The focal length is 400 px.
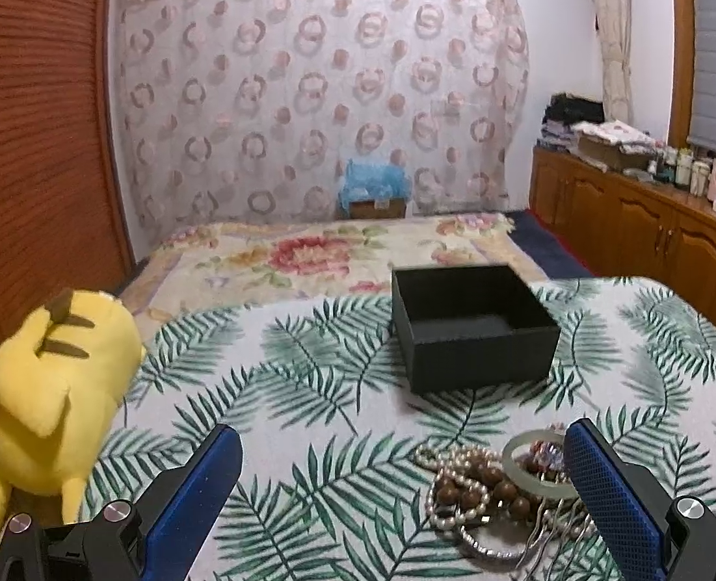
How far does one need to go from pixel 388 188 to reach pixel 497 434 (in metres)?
1.956

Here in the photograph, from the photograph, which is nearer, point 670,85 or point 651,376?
point 651,376

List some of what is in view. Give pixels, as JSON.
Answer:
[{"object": "yellow plush toy", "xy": [53, 391]}]

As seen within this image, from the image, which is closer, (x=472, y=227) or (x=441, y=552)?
(x=441, y=552)

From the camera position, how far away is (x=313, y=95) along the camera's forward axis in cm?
195.4

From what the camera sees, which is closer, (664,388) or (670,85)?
(664,388)

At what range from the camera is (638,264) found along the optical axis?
1.402m

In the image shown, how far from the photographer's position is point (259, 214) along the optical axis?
7.233 ft

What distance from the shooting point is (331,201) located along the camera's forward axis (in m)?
2.231

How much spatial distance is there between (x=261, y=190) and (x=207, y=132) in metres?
0.461

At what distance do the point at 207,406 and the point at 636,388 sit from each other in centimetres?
39.1

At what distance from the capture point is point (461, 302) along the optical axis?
0.416 m

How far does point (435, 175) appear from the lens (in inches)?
86.58

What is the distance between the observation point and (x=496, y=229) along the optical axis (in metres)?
1.457

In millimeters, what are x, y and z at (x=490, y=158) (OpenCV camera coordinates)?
(755, -779, 2157)

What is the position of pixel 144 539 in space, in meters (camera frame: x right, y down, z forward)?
(-0.045, 0.048, 0.061)

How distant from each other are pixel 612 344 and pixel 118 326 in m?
0.752

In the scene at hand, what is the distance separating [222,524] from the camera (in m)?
0.220
